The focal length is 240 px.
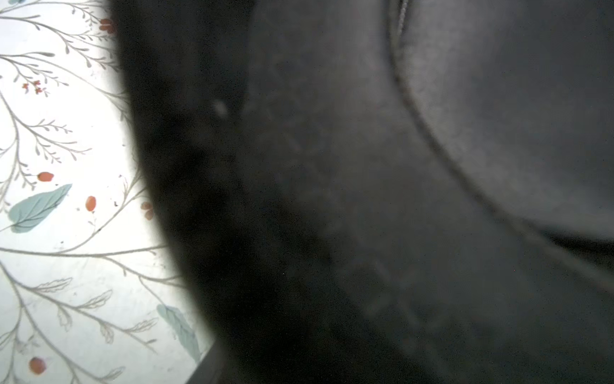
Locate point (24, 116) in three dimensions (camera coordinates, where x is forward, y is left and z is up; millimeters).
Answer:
(137, 168, 42)

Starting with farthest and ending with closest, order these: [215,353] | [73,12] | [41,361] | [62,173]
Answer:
[73,12], [62,173], [41,361], [215,353]

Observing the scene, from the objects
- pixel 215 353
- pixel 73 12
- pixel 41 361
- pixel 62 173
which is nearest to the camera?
pixel 215 353

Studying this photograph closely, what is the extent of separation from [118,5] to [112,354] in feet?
0.672

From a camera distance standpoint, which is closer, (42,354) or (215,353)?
(215,353)

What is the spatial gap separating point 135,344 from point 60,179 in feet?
0.310

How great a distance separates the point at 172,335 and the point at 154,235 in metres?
0.048

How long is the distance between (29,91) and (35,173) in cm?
5.3

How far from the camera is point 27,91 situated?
141 millimetres

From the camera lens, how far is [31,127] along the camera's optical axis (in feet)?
0.445

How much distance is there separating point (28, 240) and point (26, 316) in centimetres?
3.5

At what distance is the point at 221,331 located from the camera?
0.117m

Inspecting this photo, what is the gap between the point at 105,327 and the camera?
11.4 cm

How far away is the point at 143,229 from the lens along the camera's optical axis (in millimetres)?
127

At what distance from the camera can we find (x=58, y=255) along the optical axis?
0.394 feet

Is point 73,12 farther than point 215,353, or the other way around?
point 73,12

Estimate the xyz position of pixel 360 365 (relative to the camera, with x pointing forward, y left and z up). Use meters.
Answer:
(0.107, -0.023, -0.071)

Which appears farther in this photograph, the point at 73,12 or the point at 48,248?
the point at 73,12

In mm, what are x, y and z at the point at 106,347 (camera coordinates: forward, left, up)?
(112, 96, -69)

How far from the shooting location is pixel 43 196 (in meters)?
0.127

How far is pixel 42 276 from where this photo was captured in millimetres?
117

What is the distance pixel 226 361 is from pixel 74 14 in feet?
0.745

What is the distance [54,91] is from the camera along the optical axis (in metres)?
0.142
